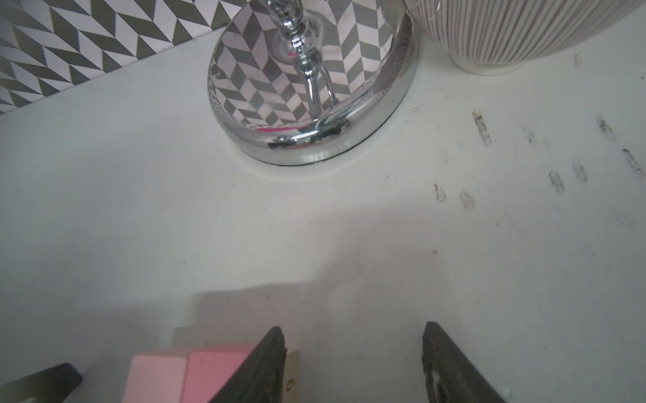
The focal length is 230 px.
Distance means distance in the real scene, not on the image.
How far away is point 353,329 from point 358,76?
13.2 centimetres

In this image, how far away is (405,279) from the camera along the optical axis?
10.8 cm

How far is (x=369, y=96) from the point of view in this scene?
12.8 cm

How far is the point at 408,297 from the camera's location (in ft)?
0.346

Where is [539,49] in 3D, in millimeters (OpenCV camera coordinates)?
(76, -62, 89)

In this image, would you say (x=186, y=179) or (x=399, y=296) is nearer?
(x=399, y=296)

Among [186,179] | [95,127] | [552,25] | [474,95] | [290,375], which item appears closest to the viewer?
[552,25]

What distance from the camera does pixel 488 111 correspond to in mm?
126

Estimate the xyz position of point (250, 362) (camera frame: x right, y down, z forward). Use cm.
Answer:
(-3.2, 4.5, 7.3)

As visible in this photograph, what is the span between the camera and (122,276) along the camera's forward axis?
5.92 inches

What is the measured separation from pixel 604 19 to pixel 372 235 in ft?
0.367

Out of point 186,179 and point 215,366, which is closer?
point 215,366

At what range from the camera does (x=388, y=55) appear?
0.132 m

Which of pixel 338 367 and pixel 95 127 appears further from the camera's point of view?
pixel 95 127

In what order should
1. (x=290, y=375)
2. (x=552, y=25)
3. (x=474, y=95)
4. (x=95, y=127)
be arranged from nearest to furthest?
(x=552, y=25), (x=290, y=375), (x=474, y=95), (x=95, y=127)

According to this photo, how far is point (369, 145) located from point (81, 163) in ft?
0.869

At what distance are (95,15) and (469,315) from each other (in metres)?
0.397

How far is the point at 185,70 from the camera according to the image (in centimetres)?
21.3

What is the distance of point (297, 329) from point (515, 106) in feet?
0.525

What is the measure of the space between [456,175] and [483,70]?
6.3 centimetres

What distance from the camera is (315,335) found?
109 mm

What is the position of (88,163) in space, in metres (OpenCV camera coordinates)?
(-0.233, -0.043, 0.202)

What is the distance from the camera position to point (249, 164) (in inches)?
6.15
